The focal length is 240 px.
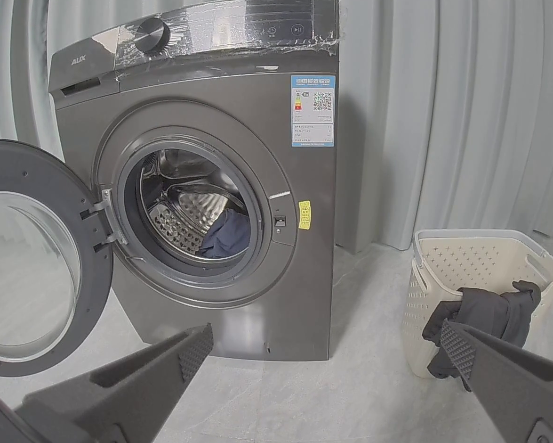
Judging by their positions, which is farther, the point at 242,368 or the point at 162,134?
the point at 242,368

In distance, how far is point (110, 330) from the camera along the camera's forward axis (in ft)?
2.60

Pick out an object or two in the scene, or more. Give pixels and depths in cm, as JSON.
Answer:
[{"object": "blue garment", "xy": [228, 234], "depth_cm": 67.3}]

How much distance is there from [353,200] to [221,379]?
806 mm

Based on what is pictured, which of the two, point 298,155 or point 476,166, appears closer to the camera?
point 298,155

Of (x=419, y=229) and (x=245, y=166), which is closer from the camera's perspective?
(x=245, y=166)

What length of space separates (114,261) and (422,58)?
46.38 inches

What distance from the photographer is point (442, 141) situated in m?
0.85

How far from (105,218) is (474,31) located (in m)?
1.34

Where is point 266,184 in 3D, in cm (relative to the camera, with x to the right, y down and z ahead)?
(-1.9, -6.4, 43.0)

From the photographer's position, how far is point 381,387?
0.55 m

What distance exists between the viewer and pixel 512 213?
0.90 m

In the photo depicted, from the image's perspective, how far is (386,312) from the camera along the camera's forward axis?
2.566 ft

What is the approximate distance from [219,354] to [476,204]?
1.23 metres

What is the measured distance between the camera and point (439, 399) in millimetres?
474

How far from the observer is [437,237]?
58.3cm

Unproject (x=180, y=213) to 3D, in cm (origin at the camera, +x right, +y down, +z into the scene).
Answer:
(-32.9, -2.5, 82.5)

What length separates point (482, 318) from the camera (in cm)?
34.2
